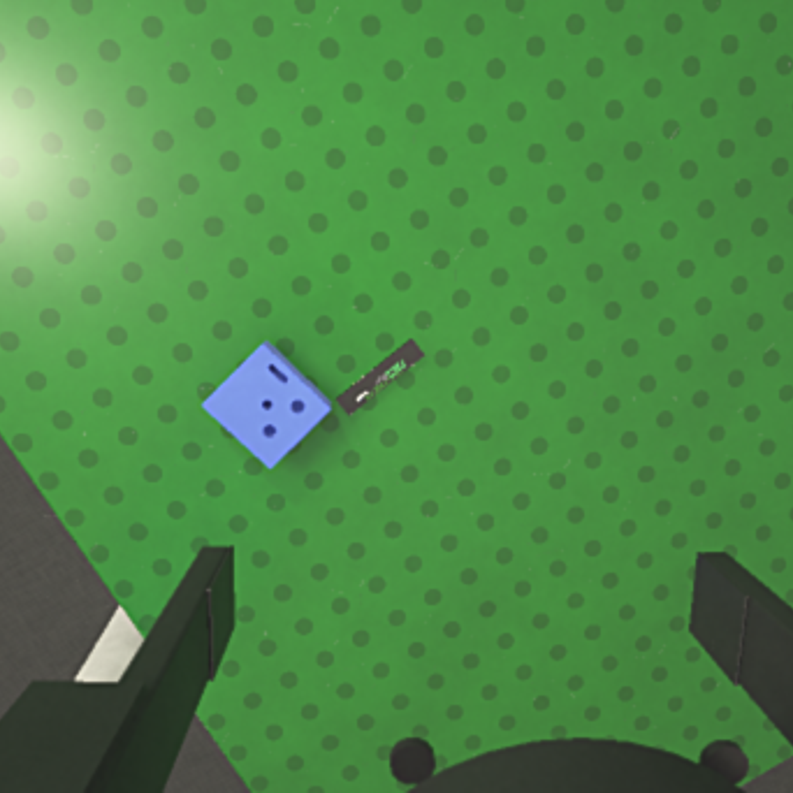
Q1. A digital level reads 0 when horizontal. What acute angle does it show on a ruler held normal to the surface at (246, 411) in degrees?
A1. 90

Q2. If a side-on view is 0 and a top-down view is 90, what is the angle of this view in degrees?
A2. 78

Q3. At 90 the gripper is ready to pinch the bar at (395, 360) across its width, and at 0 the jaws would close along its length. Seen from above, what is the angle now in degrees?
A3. 39

